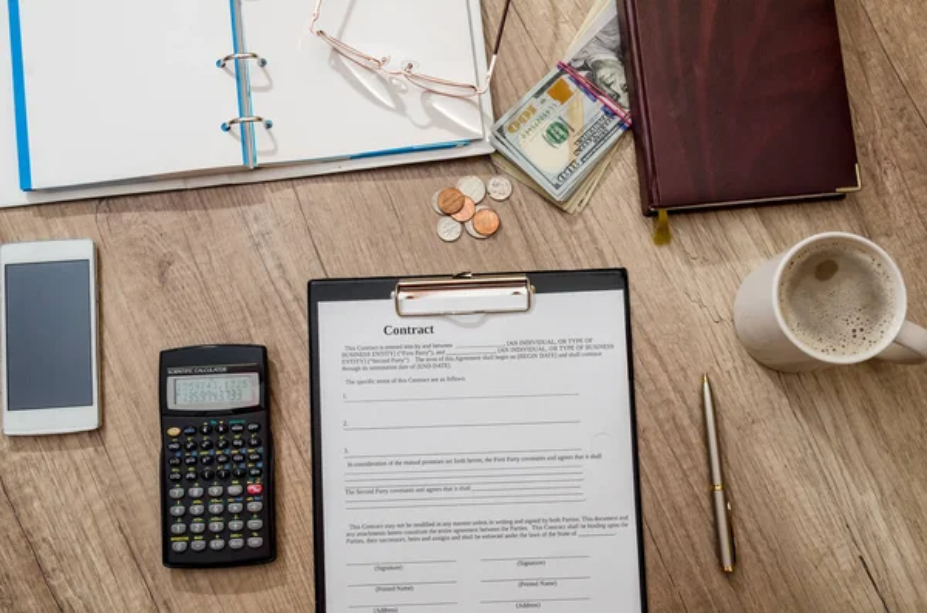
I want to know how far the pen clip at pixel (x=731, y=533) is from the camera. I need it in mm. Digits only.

786

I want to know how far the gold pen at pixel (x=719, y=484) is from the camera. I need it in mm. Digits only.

784

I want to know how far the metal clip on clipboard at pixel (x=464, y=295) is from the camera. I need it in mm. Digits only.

796

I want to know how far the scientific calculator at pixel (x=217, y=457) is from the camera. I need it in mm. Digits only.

783

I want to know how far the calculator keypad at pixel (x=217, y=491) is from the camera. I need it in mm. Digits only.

779

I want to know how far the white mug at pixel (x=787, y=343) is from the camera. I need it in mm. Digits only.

733

